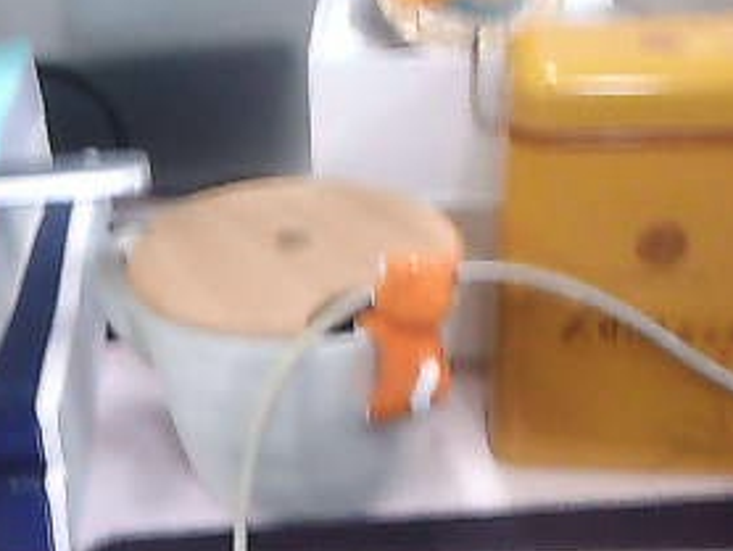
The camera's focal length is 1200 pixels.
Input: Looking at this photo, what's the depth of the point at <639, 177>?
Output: 351 millimetres.
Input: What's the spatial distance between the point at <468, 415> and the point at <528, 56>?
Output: 128 millimetres.
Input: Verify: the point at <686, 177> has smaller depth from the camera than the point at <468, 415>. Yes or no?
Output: Yes.
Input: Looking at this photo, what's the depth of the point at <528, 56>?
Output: 359 millimetres.
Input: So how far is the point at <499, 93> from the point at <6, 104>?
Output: 177 millimetres.
